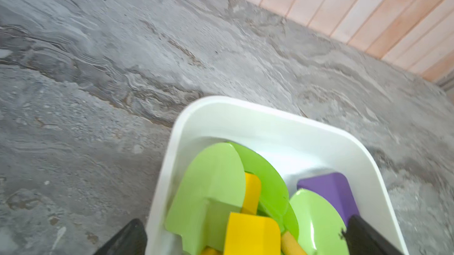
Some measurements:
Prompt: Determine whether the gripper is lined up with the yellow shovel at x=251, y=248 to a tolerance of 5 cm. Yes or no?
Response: No

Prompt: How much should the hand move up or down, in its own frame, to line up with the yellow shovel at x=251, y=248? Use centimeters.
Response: 8.8 cm down

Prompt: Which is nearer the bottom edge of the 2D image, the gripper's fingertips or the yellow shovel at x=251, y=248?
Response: The yellow shovel at x=251, y=248

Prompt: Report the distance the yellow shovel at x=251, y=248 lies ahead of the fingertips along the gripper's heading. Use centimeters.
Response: 4.3 cm

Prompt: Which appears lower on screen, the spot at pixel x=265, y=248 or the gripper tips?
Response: The spot at pixel x=265, y=248

